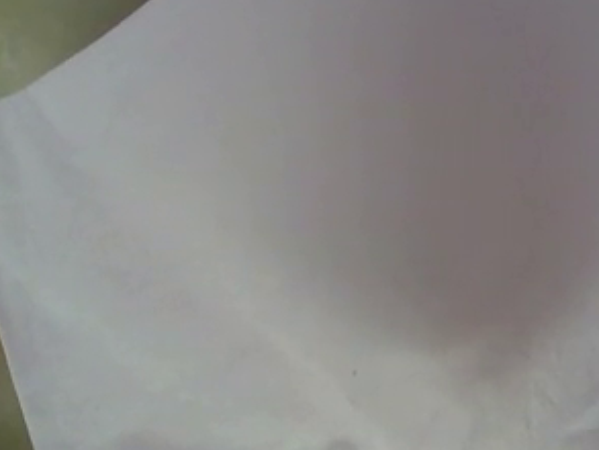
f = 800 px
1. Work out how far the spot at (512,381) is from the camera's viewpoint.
162 millimetres
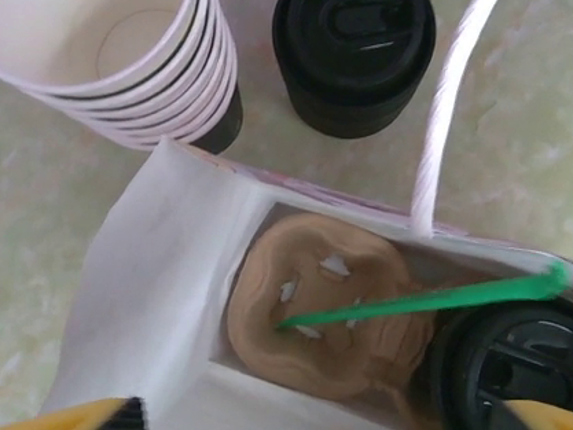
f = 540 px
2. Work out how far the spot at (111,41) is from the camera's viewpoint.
276 millimetres
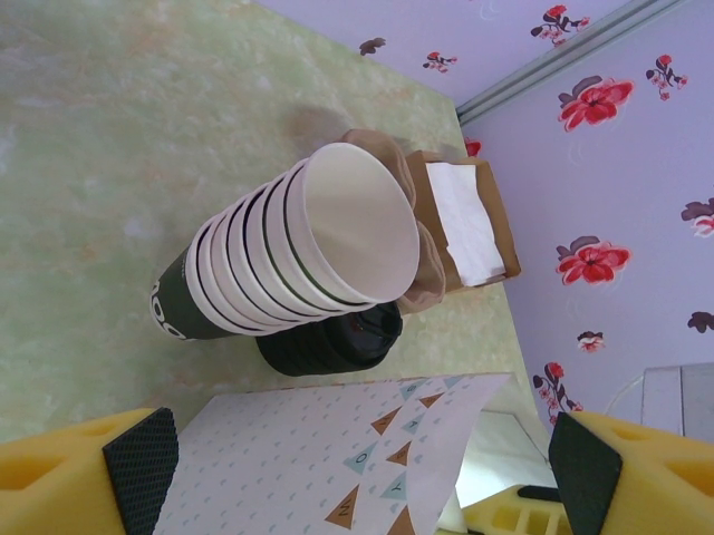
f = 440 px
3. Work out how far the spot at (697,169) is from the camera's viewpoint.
662 millimetres
